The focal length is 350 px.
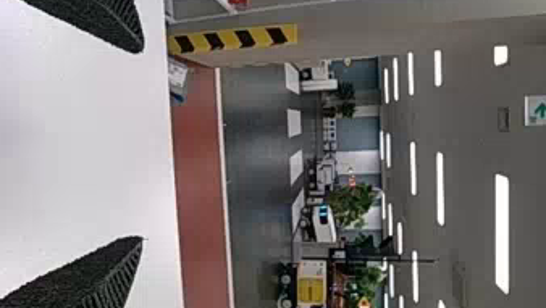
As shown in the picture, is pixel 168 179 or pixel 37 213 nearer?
pixel 37 213

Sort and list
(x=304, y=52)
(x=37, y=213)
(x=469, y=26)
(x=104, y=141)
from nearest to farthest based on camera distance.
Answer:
(x=37, y=213) → (x=104, y=141) → (x=469, y=26) → (x=304, y=52)

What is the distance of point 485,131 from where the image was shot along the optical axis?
13.180 feet

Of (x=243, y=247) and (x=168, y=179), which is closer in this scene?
(x=168, y=179)

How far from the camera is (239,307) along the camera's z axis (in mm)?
3564

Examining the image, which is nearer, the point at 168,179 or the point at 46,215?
the point at 46,215

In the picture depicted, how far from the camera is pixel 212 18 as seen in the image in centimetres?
200.1

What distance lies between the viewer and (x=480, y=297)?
4368mm

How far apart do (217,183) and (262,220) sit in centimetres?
166.2

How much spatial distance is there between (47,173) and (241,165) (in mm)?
3520

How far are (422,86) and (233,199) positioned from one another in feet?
17.607

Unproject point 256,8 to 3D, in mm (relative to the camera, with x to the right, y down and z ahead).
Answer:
(-92, -798, 1896)

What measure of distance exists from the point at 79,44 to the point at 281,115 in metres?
5.809

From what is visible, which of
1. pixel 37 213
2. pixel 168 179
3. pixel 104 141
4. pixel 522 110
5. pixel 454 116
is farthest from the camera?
pixel 454 116

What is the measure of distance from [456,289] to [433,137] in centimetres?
264.2

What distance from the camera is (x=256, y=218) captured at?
426.6 centimetres

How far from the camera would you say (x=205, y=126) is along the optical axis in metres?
2.867

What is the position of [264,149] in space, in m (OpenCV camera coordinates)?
(-0.117, -0.068, 4.798)

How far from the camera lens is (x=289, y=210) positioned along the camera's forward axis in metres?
6.586

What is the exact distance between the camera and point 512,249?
11.299 ft

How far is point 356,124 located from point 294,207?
4285 mm

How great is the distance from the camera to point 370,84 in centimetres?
1012.1

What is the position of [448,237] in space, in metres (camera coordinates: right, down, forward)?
(2.904, 1.393, 5.713)
